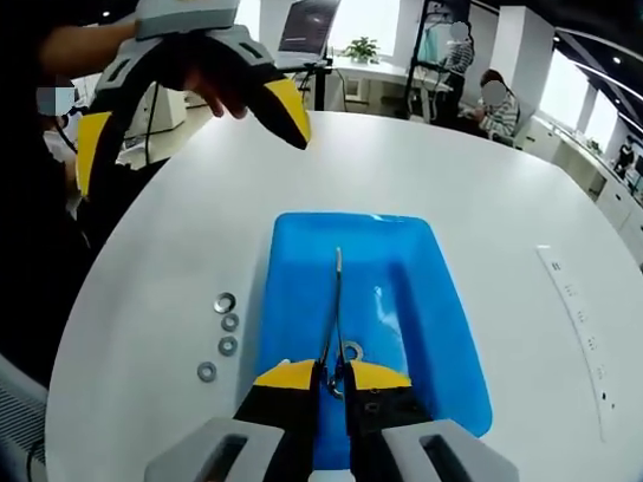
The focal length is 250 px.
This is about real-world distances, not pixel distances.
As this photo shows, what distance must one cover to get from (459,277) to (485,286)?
0.032 m

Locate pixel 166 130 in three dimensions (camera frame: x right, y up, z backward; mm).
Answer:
(-2051, 1458, -2587)

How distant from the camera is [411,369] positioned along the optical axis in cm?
15.4

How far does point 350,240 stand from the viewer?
0.672 feet

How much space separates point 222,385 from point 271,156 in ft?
1.072

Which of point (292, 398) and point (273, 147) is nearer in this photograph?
point (292, 398)

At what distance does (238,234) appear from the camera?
24.7 cm

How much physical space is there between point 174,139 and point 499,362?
121.43 inches

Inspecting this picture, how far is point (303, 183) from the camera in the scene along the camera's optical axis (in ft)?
1.045

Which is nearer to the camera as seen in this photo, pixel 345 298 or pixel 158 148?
pixel 345 298

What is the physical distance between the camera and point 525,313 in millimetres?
186

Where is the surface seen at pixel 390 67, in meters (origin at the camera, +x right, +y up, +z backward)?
(0.700, 1.844, -2.109)

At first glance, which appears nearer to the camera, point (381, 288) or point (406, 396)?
point (406, 396)

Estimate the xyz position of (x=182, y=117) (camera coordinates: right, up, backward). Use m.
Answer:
(-1.910, 1.692, -2.731)

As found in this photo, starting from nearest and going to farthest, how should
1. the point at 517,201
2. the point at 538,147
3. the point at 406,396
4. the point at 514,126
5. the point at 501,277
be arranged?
1. the point at 406,396
2. the point at 501,277
3. the point at 517,201
4. the point at 514,126
5. the point at 538,147

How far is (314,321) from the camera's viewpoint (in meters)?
0.182

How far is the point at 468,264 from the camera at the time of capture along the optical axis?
232 mm

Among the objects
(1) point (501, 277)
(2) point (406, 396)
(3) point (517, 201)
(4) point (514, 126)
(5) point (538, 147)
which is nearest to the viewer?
(2) point (406, 396)

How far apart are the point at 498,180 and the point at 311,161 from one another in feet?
1.174

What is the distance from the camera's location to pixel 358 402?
0.070 metres

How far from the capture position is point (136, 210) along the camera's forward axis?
10.71 inches

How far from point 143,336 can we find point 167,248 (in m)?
0.100

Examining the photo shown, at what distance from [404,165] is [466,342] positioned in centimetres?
31.6
